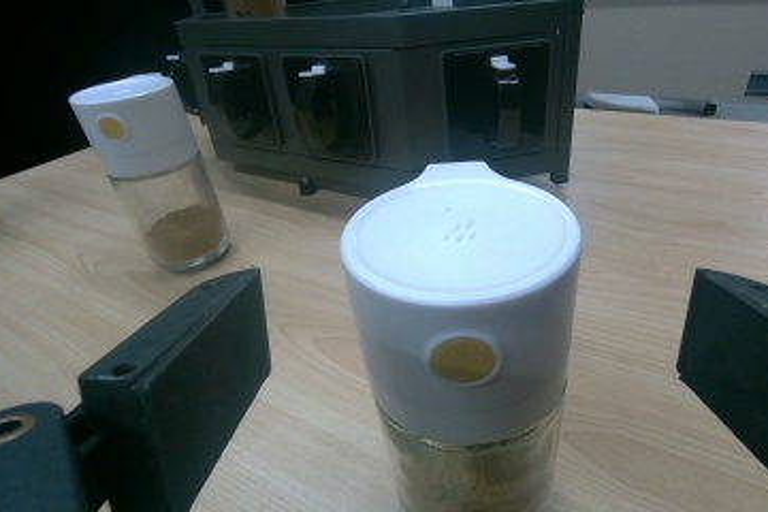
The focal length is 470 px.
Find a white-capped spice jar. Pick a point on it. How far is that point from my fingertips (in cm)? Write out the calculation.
Where the fingertips would meet: at (469, 283), depth: about 11.2 cm
White-capped spice jar: at (461, 353), depth: about 9.9 cm
Forward = object depth - fingertip depth = 9.9 - 11.2 = -1.3 cm
Right of the fingertips: about -0.3 cm
Down from the fingertips: about 1.4 cm
Straight-line distance = sqrt(forward^2 + right^2 + down^2) = sqrt((-1.3)^2 + (-0.3)^2 + 1.4^2) = 1.9 cm
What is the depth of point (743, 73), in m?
1.410
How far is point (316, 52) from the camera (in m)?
0.357
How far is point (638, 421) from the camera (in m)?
0.214
